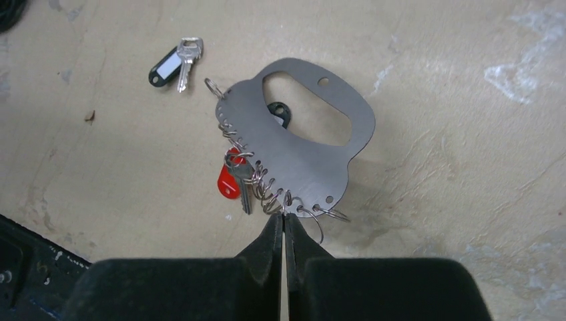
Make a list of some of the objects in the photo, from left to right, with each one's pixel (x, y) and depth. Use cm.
- black key tag: [169, 67], 26.6 cm
- silver key: [189, 49], 26.4 cm
- metal key ring: [211, 86], 25.8 cm
- red key tag: [227, 184], 23.4 cm
- silver key: [241, 172], 21.6 cm
- black key tag: [281, 112], 23.4 cm
- metal key ring: [336, 214], 21.6 cm

